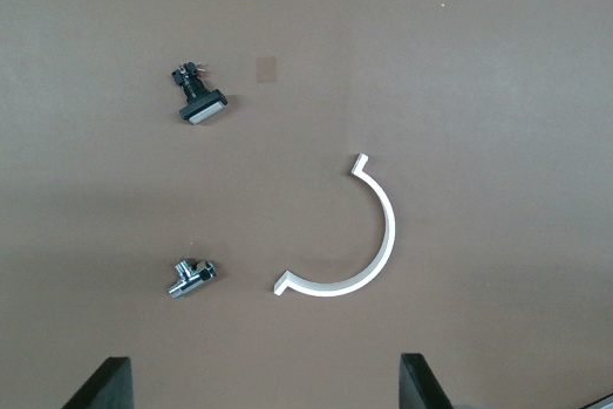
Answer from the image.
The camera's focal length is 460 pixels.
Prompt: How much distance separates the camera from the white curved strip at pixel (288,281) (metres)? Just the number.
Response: 0.543

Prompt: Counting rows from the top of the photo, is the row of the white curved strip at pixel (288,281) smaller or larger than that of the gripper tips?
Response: smaller

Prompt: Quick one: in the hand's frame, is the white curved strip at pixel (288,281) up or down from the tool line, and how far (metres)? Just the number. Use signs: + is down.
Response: 0.076

